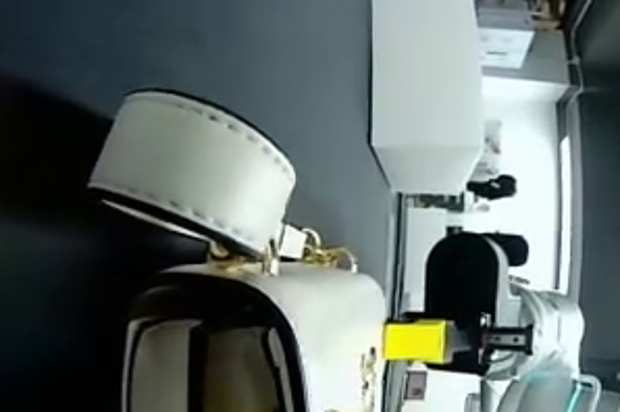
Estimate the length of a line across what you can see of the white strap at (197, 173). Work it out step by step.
True size: about 2.4 cm
Edges: (177, 221), (225, 108)
Size in the image = sqrt((225 - 177)^2 + (221 - 108)^2) = 123 px
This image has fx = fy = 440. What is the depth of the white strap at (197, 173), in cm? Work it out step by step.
Distance = focal length * true size / size in the image = 440 * 2.4 / 123 = 8.6 cm
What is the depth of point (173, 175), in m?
0.08
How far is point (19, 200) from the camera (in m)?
0.08
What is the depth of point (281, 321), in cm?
10.4
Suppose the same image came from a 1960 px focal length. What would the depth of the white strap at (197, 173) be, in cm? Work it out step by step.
Distance = focal length * true size / size in the image = 1960 * 2.4 / 123 = 38.2 cm
